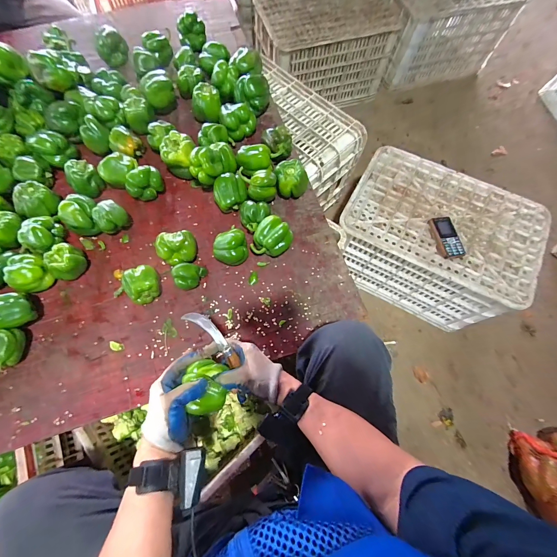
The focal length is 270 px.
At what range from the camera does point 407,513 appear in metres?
0.287

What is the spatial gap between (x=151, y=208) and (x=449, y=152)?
1.197 m

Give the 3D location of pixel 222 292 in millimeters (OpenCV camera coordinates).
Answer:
(-128, 33, 599)

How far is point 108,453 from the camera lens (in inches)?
21.07

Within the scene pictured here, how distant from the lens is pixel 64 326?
1.790 ft

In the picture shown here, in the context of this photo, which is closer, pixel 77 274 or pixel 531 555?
pixel 531 555

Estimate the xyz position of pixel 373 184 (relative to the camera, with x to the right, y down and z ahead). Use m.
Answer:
(0.269, -0.268, 0.796)

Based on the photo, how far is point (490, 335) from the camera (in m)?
0.890

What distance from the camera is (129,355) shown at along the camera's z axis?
1.758 feet

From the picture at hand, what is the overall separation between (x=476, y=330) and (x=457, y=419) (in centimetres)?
28.9

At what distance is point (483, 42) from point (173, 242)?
5.479 feet

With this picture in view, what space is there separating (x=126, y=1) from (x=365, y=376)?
5.092 feet

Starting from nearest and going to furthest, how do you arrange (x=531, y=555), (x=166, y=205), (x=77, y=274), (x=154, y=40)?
(x=531, y=555)
(x=77, y=274)
(x=166, y=205)
(x=154, y=40)

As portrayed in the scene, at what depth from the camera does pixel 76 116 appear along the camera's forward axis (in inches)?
25.94

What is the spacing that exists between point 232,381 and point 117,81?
2.718ft

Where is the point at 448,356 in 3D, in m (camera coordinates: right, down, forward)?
(0.544, 0.254, 0.886)

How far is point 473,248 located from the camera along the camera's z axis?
28.52 inches

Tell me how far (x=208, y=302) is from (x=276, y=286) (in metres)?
0.153

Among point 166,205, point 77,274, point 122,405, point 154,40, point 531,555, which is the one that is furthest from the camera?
point 154,40

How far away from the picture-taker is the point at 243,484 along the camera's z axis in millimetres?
736

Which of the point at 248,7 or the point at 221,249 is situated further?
the point at 248,7

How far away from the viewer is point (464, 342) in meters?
0.894

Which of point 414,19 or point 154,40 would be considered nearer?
point 154,40
